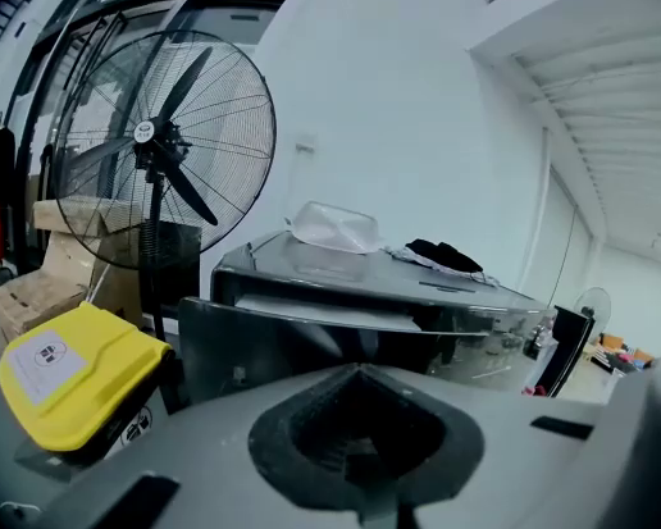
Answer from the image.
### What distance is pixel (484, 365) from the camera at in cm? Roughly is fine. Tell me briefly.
Roughly 16 centimeters from the viewpoint.

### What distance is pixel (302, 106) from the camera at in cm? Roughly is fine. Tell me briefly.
Roughly 75 centimeters from the viewpoint.

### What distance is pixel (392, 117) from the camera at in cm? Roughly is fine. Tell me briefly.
Roughly 81 centimeters from the viewpoint.

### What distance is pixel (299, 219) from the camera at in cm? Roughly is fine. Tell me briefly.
Roughly 37 centimeters from the viewpoint.

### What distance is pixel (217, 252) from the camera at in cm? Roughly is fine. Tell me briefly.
Roughly 84 centimeters from the viewpoint.

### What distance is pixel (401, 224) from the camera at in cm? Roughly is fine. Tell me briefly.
Roughly 95 centimeters from the viewpoint.

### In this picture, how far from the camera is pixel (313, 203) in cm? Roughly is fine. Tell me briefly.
It's about 38 centimeters away.

